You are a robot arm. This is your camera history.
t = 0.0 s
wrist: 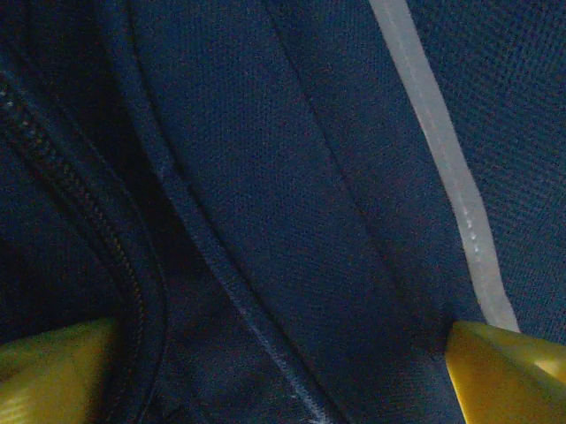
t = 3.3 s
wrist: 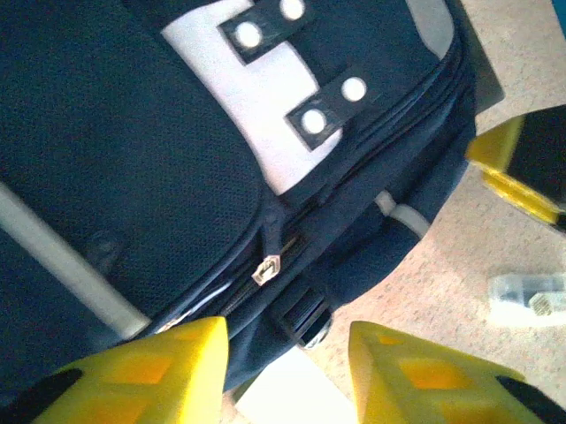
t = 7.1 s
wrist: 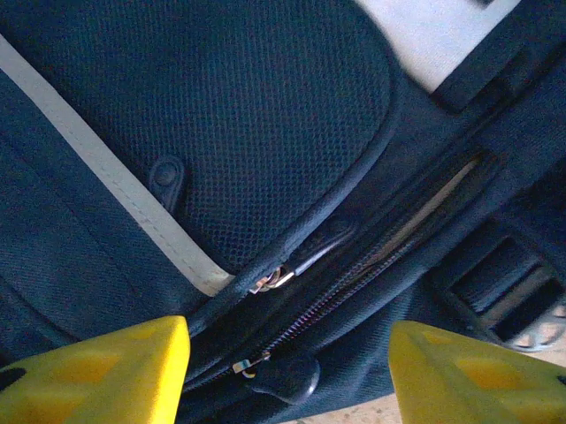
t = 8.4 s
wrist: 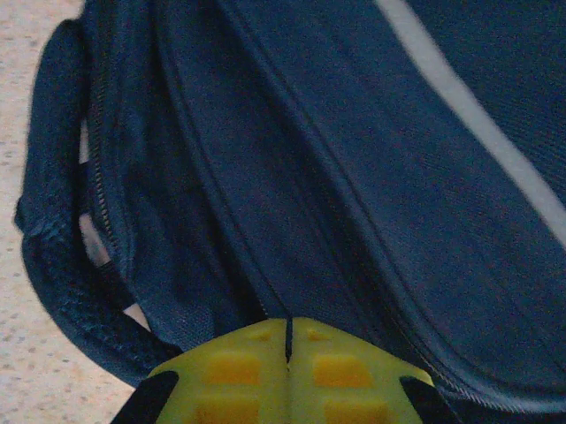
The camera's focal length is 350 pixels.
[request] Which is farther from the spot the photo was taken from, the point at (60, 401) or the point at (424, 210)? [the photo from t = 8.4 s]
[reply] The point at (60, 401).
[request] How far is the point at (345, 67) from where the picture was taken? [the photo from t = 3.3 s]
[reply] 0.211 m.
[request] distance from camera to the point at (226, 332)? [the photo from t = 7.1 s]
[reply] 0.120 m.
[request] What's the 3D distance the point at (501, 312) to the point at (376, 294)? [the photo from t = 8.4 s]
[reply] 0.038 m.
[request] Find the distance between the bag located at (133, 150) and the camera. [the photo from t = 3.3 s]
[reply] 0.157 m.
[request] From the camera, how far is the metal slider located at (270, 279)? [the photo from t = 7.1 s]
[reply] 0.111 m.
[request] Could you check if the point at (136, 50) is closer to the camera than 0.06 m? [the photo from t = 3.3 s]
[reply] No.
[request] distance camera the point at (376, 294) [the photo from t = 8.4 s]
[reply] 0.107 m.
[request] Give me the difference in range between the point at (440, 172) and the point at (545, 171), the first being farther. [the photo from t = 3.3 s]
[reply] 0.055 m.
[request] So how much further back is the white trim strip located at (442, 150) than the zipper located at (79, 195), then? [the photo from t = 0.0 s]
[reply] 0.022 m.
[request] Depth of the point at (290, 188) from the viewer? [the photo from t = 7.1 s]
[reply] 0.108 m.
